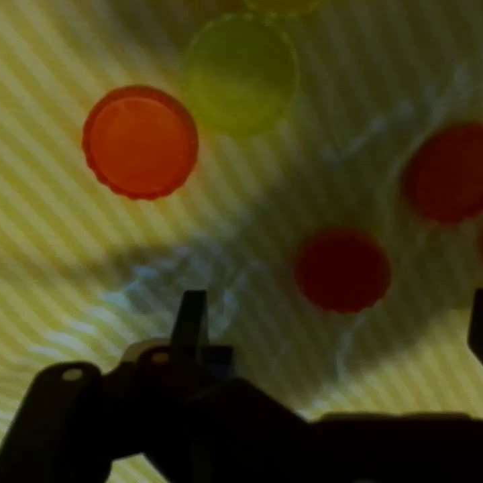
quick check: the yellow disc at [240, 76] or the dark red disc at [343, 270] closer to cam?
The yellow disc
Measured side to side, is the orange-red disc at [140, 142] larger than 0.7 in?
Yes
Is the dark red disc at [343, 270] small enough across to fit a 3 in opening?
Yes
What's the spatial distance between the orange-red disc at [140, 142] and the dark red disc at [343, 270] (inches)? No need to be exact.
3 in
